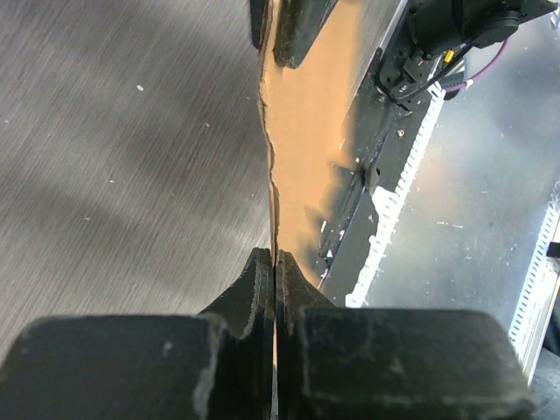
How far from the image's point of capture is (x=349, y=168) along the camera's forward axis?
0.394m

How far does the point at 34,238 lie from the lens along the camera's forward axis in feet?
0.824

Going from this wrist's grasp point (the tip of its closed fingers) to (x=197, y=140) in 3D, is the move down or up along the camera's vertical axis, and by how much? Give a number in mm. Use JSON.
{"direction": "up", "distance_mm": 82}

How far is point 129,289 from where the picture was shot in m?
0.285

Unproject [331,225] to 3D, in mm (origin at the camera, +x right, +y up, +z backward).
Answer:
(56, -15, -384)

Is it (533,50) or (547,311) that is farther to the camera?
(547,311)

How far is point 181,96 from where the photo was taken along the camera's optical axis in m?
0.298

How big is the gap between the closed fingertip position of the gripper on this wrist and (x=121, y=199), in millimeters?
183

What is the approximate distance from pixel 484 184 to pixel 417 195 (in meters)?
0.155

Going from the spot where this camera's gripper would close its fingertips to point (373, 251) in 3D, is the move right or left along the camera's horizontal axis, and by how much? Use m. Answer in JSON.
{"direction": "right", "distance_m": 0.115}

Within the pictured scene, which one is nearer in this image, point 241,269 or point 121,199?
point 121,199

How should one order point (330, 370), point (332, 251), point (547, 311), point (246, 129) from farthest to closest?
point (547, 311) → point (332, 251) → point (246, 129) → point (330, 370)

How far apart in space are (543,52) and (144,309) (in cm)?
74.7

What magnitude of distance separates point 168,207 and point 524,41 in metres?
0.634

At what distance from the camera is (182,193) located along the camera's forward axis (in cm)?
30.3

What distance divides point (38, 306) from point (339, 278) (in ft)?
0.931

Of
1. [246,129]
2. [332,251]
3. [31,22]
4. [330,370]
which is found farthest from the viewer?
[332,251]

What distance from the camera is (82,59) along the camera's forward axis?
0.260m

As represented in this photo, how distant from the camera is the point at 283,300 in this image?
0.282ft

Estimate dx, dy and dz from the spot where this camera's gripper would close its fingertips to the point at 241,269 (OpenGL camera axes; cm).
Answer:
(-3.5, -3.8, -18.5)

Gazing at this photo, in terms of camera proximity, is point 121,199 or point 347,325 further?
point 121,199

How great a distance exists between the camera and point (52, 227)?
0.256m

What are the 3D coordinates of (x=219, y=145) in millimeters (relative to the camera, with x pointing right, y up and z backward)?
(-57, 61, -318)

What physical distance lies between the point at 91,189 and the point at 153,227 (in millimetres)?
57

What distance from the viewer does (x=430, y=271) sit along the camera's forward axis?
47.2 cm

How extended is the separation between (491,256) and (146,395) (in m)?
0.626

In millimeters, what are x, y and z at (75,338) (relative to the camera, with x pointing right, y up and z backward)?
(-19, -12, -32)
